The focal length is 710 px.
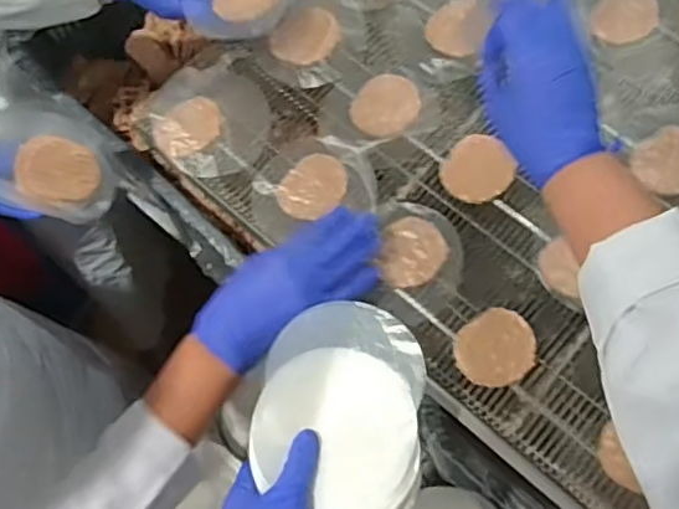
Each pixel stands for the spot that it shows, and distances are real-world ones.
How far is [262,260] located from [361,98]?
23.0 centimetres

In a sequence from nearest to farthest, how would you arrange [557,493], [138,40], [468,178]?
1. [557,493]
2. [468,178]
3. [138,40]

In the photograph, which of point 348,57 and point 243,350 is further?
point 348,57

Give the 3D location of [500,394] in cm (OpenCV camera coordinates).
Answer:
(14.3, 12.4, 62.3)

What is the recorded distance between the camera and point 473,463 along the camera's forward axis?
0.744 m

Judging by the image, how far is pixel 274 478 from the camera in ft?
1.703

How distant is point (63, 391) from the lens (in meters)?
0.819

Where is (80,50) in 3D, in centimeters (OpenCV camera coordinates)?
(-38.5, -30.3, 106.9)

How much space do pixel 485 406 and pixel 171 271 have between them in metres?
0.718

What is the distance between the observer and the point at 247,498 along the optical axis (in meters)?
0.516

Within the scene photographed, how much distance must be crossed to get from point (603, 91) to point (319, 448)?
0.446 metres

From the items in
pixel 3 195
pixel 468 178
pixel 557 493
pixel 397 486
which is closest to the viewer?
pixel 397 486

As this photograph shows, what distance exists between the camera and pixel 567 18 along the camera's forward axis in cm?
53.9

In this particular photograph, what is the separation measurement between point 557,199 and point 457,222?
179 mm

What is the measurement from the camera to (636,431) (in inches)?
16.18

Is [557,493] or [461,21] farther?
[461,21]

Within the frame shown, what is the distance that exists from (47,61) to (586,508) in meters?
0.916

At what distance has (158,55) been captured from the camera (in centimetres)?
101.2

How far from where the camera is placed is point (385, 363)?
55.4cm

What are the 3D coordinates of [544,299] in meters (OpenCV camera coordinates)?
(0.187, 0.041, 0.639)

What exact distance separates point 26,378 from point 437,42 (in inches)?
21.54

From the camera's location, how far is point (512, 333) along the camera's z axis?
2.054 feet

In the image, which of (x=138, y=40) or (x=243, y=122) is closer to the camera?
(x=243, y=122)
